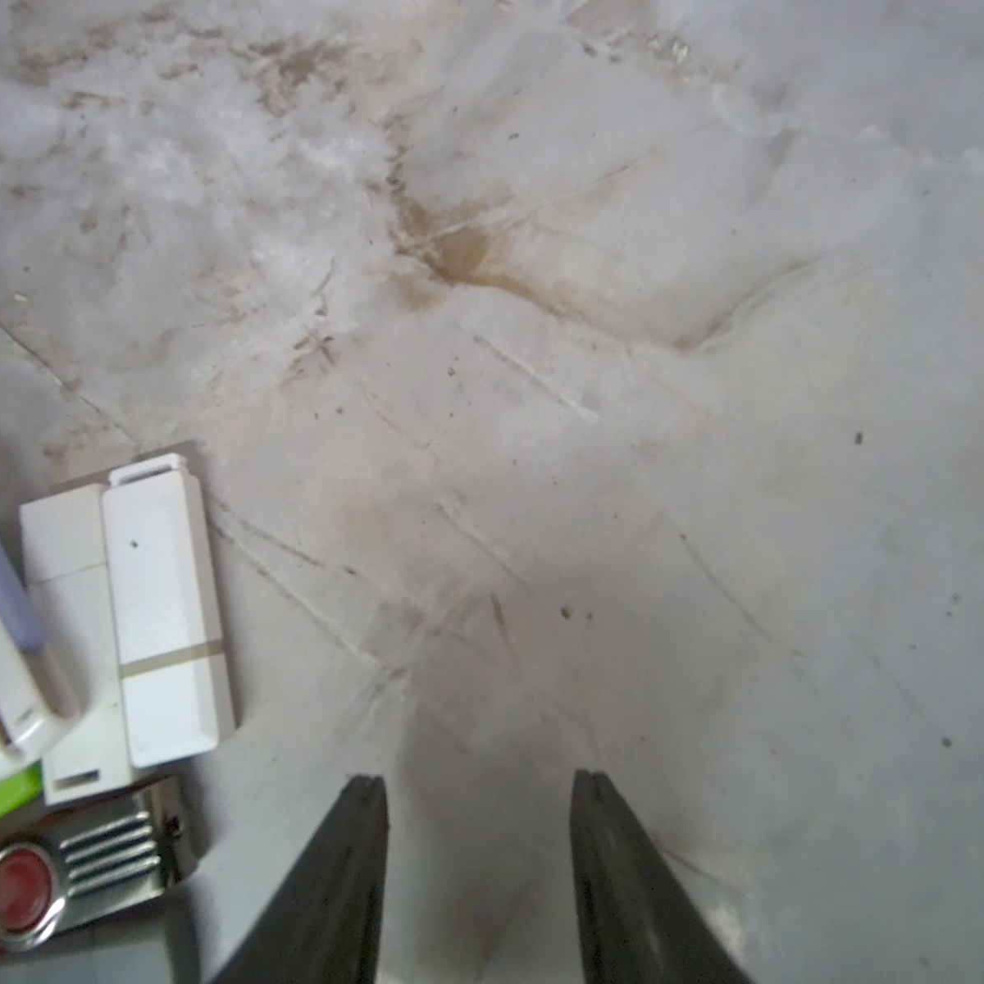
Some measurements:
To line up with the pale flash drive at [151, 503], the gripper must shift left.
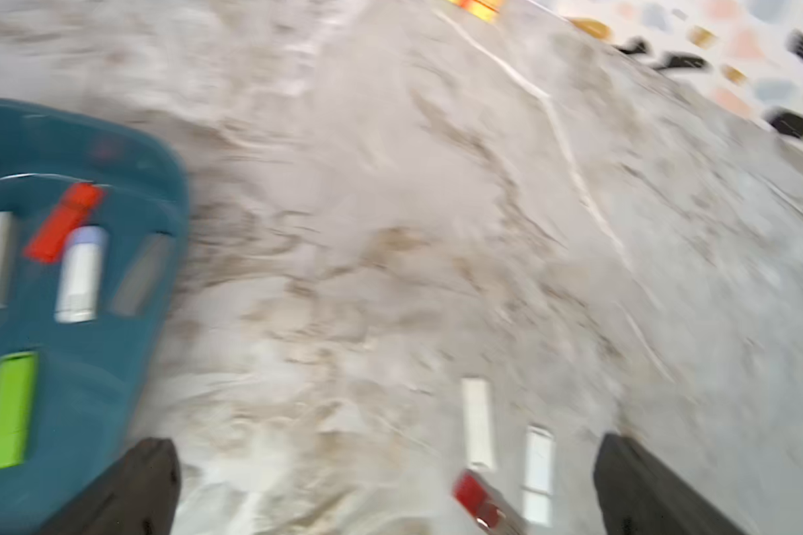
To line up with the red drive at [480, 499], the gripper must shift right.
